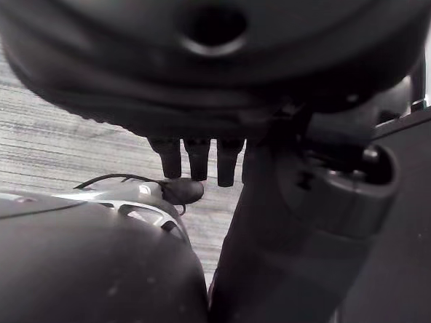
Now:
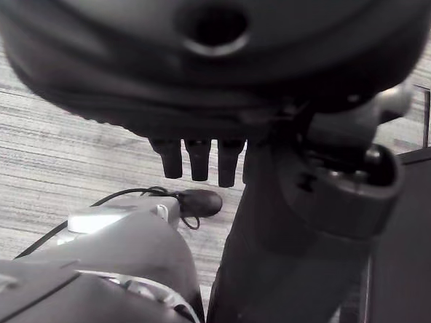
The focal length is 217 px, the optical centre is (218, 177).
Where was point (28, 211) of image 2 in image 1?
hidden
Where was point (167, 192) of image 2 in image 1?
on the gripper
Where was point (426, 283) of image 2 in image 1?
out of view
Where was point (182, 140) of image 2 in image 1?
on the gripper
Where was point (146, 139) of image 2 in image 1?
on the gripper
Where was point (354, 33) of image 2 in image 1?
on the gripper
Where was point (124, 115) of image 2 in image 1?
on the gripper
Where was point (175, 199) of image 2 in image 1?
on the gripper
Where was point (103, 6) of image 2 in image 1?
on the gripper
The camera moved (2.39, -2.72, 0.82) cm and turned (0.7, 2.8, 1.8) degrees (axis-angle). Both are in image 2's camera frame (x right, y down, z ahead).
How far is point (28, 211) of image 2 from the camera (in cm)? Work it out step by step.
Same point in image 1: hidden, so can't triangulate
Depth by eye ≈ 30.3 cm
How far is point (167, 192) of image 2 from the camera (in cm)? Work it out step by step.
Same point in image 1: it moves with the camera, so can't triangulate
Depth by eye ≈ 6.0 cm
